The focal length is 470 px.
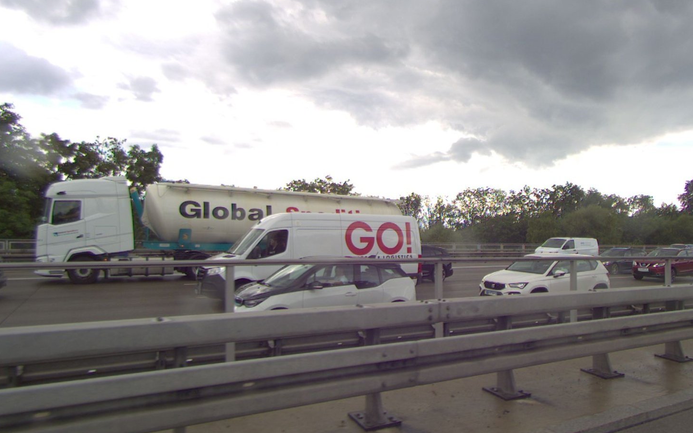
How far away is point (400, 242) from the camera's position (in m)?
15.0

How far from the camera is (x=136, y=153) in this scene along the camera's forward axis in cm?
4219

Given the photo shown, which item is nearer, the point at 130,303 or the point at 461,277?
the point at 130,303

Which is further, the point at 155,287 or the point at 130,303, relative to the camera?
the point at 155,287

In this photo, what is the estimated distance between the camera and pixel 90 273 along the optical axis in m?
18.1

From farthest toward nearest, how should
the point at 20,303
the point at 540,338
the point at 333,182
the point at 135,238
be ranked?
1. the point at 333,182
2. the point at 135,238
3. the point at 20,303
4. the point at 540,338

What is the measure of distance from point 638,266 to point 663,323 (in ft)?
69.0

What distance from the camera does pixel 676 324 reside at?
471 cm

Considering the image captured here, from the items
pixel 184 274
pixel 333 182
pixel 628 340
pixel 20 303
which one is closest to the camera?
pixel 628 340

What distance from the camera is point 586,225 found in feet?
230

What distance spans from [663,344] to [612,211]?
77148 mm

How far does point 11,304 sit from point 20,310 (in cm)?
134

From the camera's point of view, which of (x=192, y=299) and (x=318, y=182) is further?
(x=318, y=182)

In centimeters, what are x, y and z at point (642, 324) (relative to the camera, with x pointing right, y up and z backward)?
(300, -106, -453)

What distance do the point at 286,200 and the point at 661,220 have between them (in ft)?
228

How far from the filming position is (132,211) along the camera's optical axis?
1866cm

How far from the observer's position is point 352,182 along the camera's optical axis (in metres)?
57.6

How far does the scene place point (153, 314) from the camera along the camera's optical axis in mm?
11337

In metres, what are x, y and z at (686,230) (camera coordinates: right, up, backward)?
(53.51, -2.01, -70.10)

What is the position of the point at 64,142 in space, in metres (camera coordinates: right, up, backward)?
(-22.71, 5.71, -40.28)

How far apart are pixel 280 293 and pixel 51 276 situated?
12.8 metres

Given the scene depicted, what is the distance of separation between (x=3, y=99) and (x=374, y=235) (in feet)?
108

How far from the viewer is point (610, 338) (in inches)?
167
